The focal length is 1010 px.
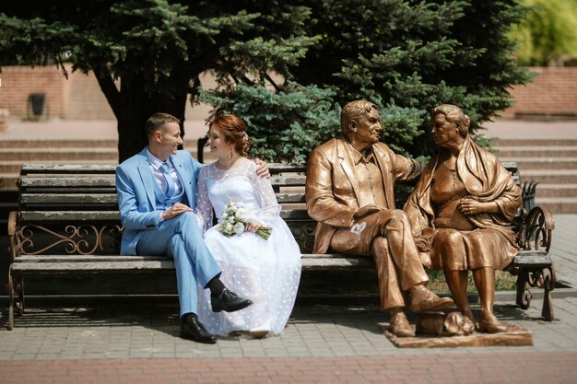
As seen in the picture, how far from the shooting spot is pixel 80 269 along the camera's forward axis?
677 cm

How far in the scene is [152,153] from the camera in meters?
7.21

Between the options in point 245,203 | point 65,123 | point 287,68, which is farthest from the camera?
point 65,123

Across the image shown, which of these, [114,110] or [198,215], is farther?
[114,110]

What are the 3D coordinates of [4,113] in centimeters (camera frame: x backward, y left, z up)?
(-2244, 630, 174)

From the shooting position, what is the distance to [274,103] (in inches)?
337

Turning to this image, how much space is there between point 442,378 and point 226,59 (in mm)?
4384

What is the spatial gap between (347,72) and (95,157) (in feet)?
28.3

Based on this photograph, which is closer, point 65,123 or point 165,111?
point 165,111

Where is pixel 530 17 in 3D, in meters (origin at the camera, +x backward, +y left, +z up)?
(-32.84, -7.85, 5.68)

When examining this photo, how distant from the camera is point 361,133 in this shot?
7.33 meters

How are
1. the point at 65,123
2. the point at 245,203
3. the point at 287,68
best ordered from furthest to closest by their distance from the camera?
the point at 65,123
the point at 287,68
the point at 245,203

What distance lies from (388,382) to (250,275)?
58.0 inches

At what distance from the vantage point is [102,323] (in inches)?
278

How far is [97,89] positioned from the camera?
30.0 meters

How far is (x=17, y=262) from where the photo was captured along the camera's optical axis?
6.80 meters

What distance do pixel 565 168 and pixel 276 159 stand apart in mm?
8443

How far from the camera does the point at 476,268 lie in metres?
6.78

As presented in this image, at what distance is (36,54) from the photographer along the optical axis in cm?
877

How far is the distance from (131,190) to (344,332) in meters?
1.76

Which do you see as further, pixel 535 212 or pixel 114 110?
pixel 114 110

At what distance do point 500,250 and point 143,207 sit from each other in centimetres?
247

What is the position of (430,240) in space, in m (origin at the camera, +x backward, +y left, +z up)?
(-7.06, -0.99, -0.34)
